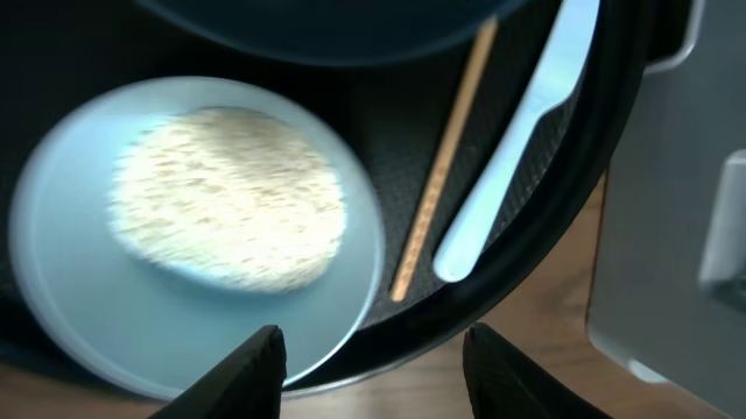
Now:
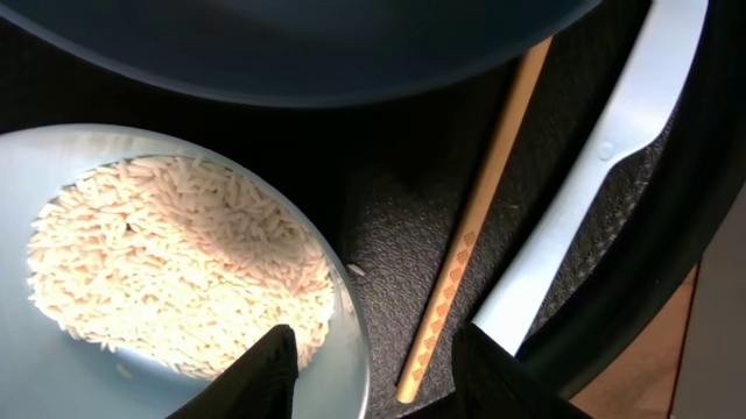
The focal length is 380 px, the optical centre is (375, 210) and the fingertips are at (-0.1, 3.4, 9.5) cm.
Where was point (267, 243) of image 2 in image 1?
[297, 173]
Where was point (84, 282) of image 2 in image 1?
[152, 209]
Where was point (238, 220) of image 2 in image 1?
[276, 155]
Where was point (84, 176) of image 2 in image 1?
[164, 122]
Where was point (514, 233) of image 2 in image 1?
[473, 169]
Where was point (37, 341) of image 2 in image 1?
[115, 258]
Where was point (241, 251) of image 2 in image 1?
[278, 179]
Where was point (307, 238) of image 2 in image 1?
[326, 168]
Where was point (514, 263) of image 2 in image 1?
[473, 191]
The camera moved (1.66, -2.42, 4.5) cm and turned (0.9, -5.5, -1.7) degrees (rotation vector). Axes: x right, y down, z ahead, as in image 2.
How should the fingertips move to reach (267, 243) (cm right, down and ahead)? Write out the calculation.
Same point in image 1: (297, 173)
Lens distortion: small
Without the rotation = (297, 173) rotated by (-0.9, 5.5, 1.7) degrees = (335, 178)
Disparity in x = 335 - 267 = 68 px
Pixels from centre = 335 - 375 = -40 px
Depth = (focal length * move right - pixels from centre * move ahead) / disparity = (380 * 1.66 - (-40) * 4.5) / 68 = (630.8 - (-180)) / 68 = 810.8 / 68 = 11.9 cm
Right of the camera = (x - centre x) * depth / focal length = (267 - 375) * 11.9 / 380 = -3.4 cm
Down from the camera = (y - centre y) * depth / focal length = (243 - 210) * 11.9 / 380 = 1.0 cm
Offset = (right, down, depth) - fingertips = (-3.4, 1.0, 11.9) - (-0.1, 3.4, 9.5) = (-3.3, -2.4, 2.4) cm
If I closed now, would that point be between the fingertips? no
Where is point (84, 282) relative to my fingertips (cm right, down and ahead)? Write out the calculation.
Same point in image 1: (152, 209)
Lens distortion: small
Without the rotation = (152, 209) rotated by (-0.9, 5.5, 1.7) degrees = (199, 209)
Disparity in x = 199 - 84 = 115 px
Pixels from centre = 199 - 375 = -176 px
Depth = (focal length * move right - pixels from centre * move ahead) / disparity = (380 * 1.66 - (-176) * 4.5) / 115 = (630.8 - (-792)) / 115 = 1422.8 / 115 = 12.4 cm
Right of the camera ≈ -9.7 cm
Down from the camera ≈ 2.4 cm
Offset = (right, down, depth) - fingertips = (-9.7, 2.4, 12.4) - (-0.1, 3.4, 9.5) = (-9.6, -1.0, 2.9) cm
If I closed now, would that point be between the fingertips? no
